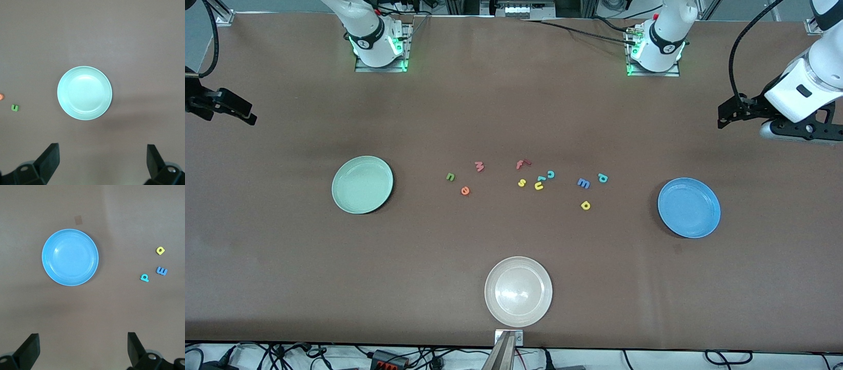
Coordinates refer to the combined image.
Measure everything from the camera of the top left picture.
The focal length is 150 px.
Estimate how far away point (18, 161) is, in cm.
60.3
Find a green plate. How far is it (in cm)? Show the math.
Position in the image: (84, 93)
Endpoints: (57, 93), (112, 93)
Apparent span = 112 − 57 = 55 px
Real span ≈ 19.9 cm
Depth = focal length × real span ÷ apparent span = 150 × 19.9 ÷ 55 = 54.3 cm
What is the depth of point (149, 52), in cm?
54.3
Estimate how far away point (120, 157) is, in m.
0.60
